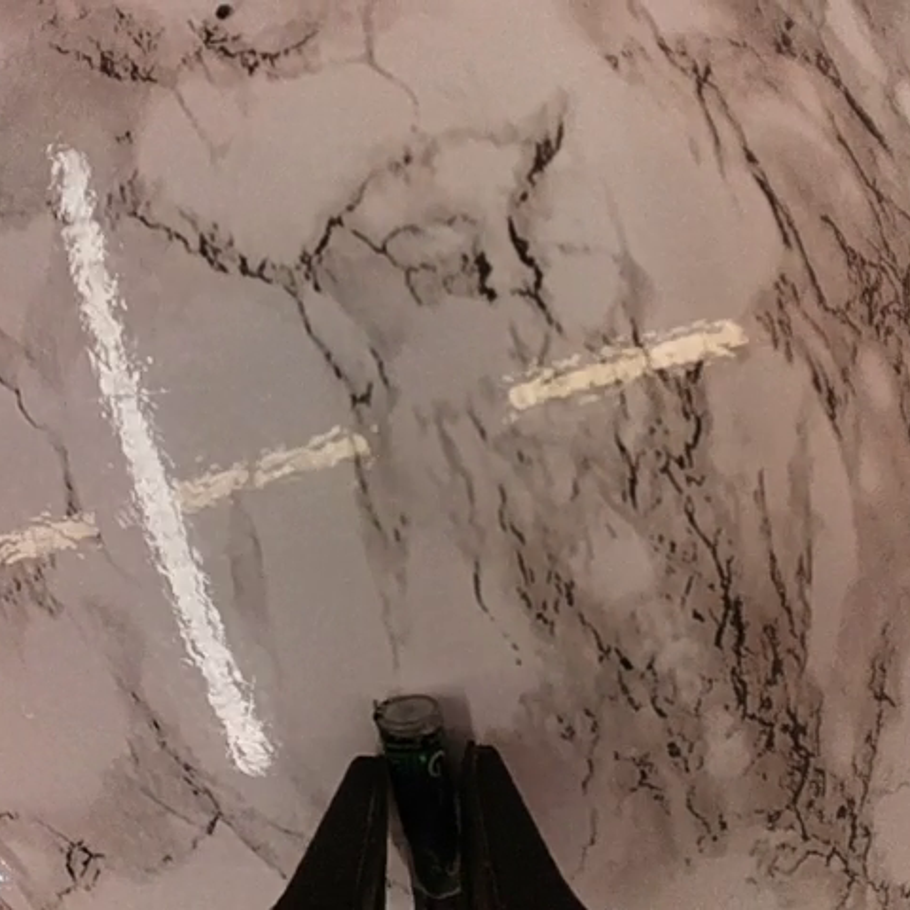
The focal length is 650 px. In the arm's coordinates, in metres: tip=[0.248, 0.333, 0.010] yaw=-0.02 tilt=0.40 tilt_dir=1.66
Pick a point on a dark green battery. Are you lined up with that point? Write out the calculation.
Dark green battery: pixel (408, 719)
Going straight down, the gripper lands at: (422, 777)
Error right in the image ≈ -0.002 m
Error up in the image ≈ 0.011 m
Image right, in the arm's axes = (cos(yaw), sin(yaw)) = (cos(-0.02), sin(-0.02)) = (1.000, -0.020)
Image up, in the arm's axes = (-sin(yaw), cos(yaw)) = (0.020, 1.000)
Move = error right × image right + error up × image up = -0.002 × (1.000, -0.020) + 0.011 × (0.020, 1.000) = (-0.002, 0.011) m
Target = tip + move = (0.248, 0.333) + (-0.002, 0.011) = (0.246, 0.344) m
Length of the move = √((-0.002)² + 0.011²) = 0.011 m
Lined up (within 0.02 m)? 0.011 < 0.02, so yes
